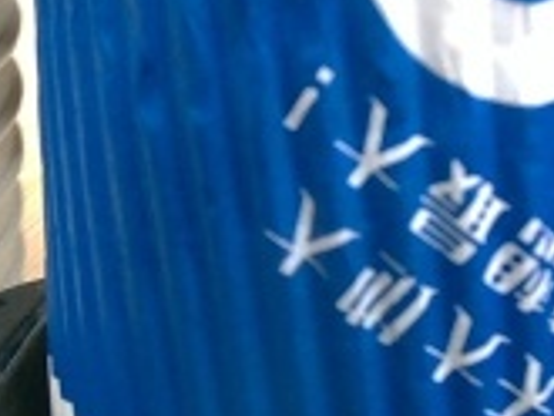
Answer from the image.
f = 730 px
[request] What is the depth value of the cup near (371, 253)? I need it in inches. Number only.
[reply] 1.9
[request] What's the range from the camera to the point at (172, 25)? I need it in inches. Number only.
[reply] 1.8
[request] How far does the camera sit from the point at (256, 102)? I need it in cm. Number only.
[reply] 4.5
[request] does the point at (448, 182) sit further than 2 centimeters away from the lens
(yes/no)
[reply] Yes.
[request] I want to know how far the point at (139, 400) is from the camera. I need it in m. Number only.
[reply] 0.055
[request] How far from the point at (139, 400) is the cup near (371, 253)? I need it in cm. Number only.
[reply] 2.2
